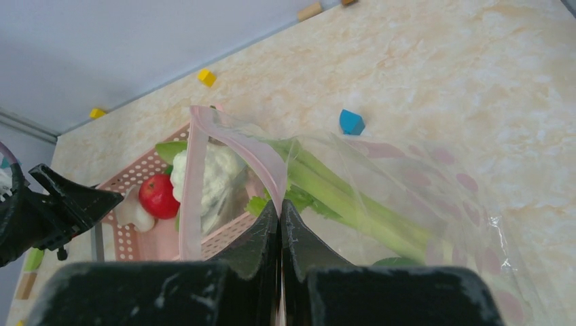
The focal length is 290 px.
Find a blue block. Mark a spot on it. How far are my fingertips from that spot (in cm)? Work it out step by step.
Where the fingertips would meet: at (280, 205), depth: about 14.9 cm
Blue block: at (351, 122), depth: about 42.0 cm
Forward = object depth - fingertip depth = 42.0 - 14.9 = 27.1 cm
Right of the fingertips: about 9.4 cm
Down from the fingertips: about -8.1 cm
Distance = sqrt(forward^2 + right^2 + down^2) = sqrt(27.1^2 + 9.4^2 + (-8.1)^2) = 29.8 cm
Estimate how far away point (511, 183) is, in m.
0.338
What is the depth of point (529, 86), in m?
0.370
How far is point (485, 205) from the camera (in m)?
0.340
